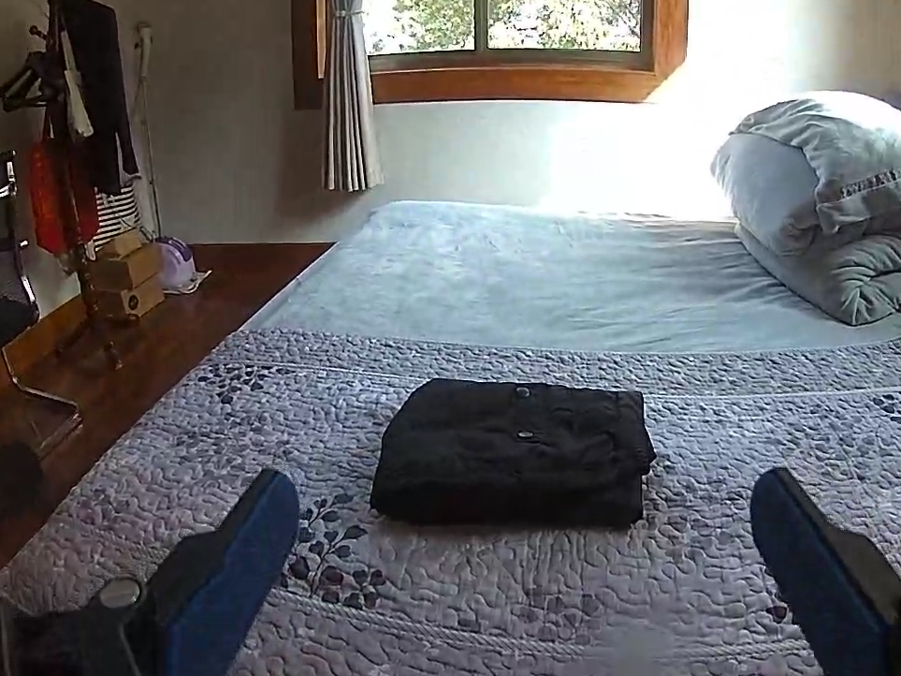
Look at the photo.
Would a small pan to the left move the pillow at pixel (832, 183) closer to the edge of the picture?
yes
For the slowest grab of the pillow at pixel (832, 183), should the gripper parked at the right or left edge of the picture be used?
left
